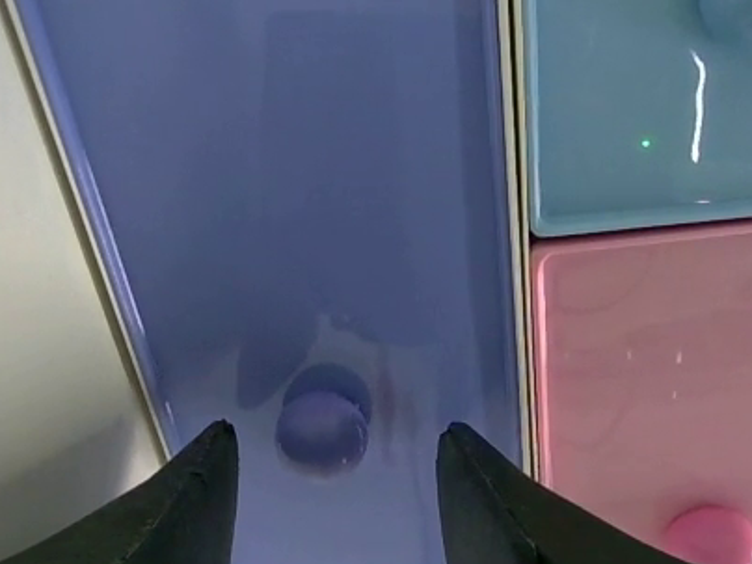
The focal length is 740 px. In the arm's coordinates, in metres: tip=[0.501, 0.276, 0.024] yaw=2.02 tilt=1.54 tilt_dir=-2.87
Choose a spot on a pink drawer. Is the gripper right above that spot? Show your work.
Pink drawer: pixel (710, 362)
Spot straight below the gripper: (336, 439)
Error right in the picture ≈ -0.003 m
Error up in the picture ≈ 0.007 m
Picture right, in the arm's axes = (cos(yaw), sin(yaw)) = (cos(2.02), sin(2.02)) = (-0.434, 0.901)
Picture up, in the arm's axes = (-sin(yaw), cos(yaw)) = (-0.901, -0.434)
Move = error right × picture right + error up × picture up = -0.003 × (-0.434, 0.901) + 0.007 × (-0.901, -0.434) = (-0.005, -0.006) m
Target = tip + move = (0.501, 0.276) + (-0.005, -0.006) = (0.496, 0.270) m
Length of the move = √((-0.005)² + (-0.006)²) = 0.008 m
Lined up (within 0.02 m)? 0.008 < 0.02, so yes
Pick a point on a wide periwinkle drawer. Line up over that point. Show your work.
Wide periwinkle drawer: pixel (282, 194)
Spot straight below the gripper: (336, 439)
Error right in the picture ≈ -0.039 m
Error up in the picture ≈ 0.031 m
Picture right, in the arm's axes = (cos(yaw), sin(yaw)) = (cos(2.02), sin(2.02)) = (-0.434, 0.901)
Picture up, in the arm's axes = (-sin(yaw), cos(yaw)) = (-0.901, -0.434)
Move = error right × picture right + error up × picture up = -0.039 × (-0.434, 0.901) + 0.031 × (-0.901, -0.434) = (-0.011, -0.049) m
Target = tip + move = (0.501, 0.276) + (-0.011, -0.049) = (0.490, 0.227) m
Length of the move = √((-0.011)² + (-0.049)²) = 0.050 m
Already lined up (within 0.02 m)? 0.050 ≥ 0.02, so no
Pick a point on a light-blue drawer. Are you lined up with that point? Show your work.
Light-blue drawer: pixel (691, 64)
Spot straight below the gripper: (336, 439)
Error right in the picture ≈ -0.051 m, ignoring height (the point only appears right of the landing spot because of the viewpoint)
Error up in the picture ≈ 0.035 m
Picture right, in the arm's axes = (cos(yaw), sin(yaw)) = (cos(2.02), sin(2.02)) = (-0.434, 0.901)
Picture up, in the arm's axes = (-sin(yaw), cos(yaw)) = (-0.901, -0.434)
Move = error right × picture right + error up × picture up = -0.051 × (-0.434, 0.901) + 0.035 × (-0.901, -0.434) = (-0.009, -0.061) m
Target = tip + move = (0.501, 0.276) + (-0.009, -0.061) = (0.492, 0.215) m
Length of the move = √((-0.009)² + (-0.061)²) = 0.062 m
Lined up (within 0.02 m)? 0.062 ≥ 0.02, so no
